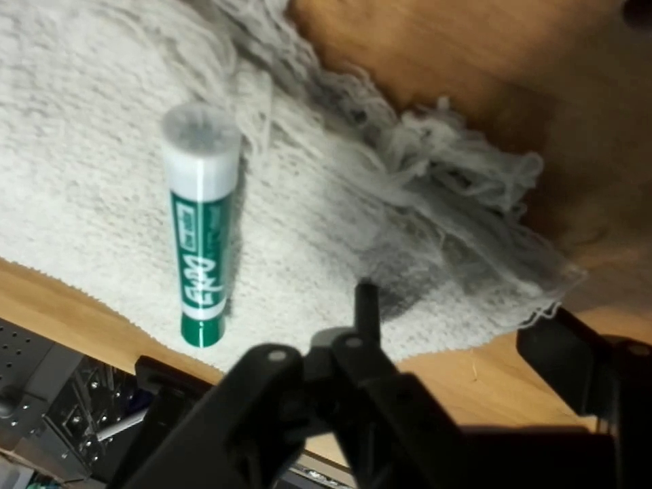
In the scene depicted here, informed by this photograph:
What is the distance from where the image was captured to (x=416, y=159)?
0.373 feet

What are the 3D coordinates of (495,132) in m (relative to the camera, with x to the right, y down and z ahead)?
(0.040, -0.026, 0.114)

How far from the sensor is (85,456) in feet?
6.228

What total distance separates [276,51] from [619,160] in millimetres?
80

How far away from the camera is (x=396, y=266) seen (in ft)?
0.455

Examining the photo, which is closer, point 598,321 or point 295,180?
point 295,180

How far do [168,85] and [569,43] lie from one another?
0.285 feet

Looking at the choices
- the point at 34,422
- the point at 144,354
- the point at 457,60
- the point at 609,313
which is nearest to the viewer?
the point at 457,60

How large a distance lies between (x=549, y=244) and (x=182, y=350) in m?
0.211

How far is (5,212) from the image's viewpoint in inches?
8.12

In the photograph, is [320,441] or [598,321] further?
[320,441]

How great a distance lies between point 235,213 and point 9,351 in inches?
40.76

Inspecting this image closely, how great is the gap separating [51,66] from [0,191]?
84 millimetres

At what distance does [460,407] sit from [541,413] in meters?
0.045

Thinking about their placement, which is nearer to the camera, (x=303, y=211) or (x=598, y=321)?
(x=303, y=211)

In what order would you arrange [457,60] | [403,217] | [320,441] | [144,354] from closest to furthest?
[457,60] < [403,217] < [144,354] < [320,441]

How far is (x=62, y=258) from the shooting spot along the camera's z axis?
9.02 inches

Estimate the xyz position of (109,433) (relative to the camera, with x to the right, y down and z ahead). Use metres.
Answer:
(-0.801, 0.703, 1.908)

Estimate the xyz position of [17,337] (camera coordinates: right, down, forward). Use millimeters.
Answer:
(-591, 179, 1004)

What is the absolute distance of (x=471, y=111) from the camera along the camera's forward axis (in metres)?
0.112

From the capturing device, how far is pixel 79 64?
0.405ft

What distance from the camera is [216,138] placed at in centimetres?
11.6

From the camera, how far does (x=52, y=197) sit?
0.576ft
